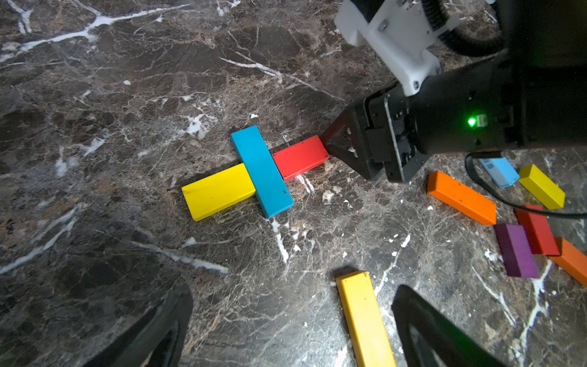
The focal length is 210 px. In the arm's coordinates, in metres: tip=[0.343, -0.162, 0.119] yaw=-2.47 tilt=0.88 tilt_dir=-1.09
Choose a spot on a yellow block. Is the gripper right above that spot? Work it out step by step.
Yellow block: pixel (374, 354)
Spot straight below the gripper: (263, 281)
Error right in the image ≈ 0.095 m
Error up in the image ≈ -0.055 m
Image right, in the arm's axes = (cos(yaw), sin(yaw)) = (cos(-2.47), sin(-2.47)) = (-0.783, -0.622)
Image up, in the arm's axes = (-sin(yaw), cos(yaw)) = (0.622, -0.783)
Move = error right × image right + error up × image up = 0.095 × (-0.783, -0.622) + (-0.055) × (0.622, -0.783) = (-0.109, -0.016) m
New position = tip + move = (0.343, -0.162) + (-0.109, -0.016) = (0.234, -0.178) m
Distance to move = √((-0.109)² + (-0.016)²) = 0.110 m
Lined up (within 0.02 m)? 0.110 ≥ 0.02, so no
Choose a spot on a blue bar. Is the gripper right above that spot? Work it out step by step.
Blue bar: pixel (274, 196)
Spot straight below the gripper: (263, 281)
Error right in the image ≈ 0.005 m
Error up in the image ≈ 0.070 m
Image right, in the arm's axes = (cos(yaw), sin(yaw)) = (cos(-2.47), sin(-2.47)) = (-0.783, -0.622)
Image up, in the arm's axes = (-sin(yaw), cos(yaw)) = (0.622, -0.783)
Move = error right × image right + error up × image up = 0.005 × (-0.783, -0.622) + 0.070 × (0.622, -0.783) = (0.040, -0.058) m
New position = tip + move = (0.343, -0.162) + (0.040, -0.058) = (0.383, -0.220) m
Distance to move = √(0.040² + (-0.058)²) = 0.070 m
Lined up (within 0.02 m)? 0.070 ≥ 0.02, so no
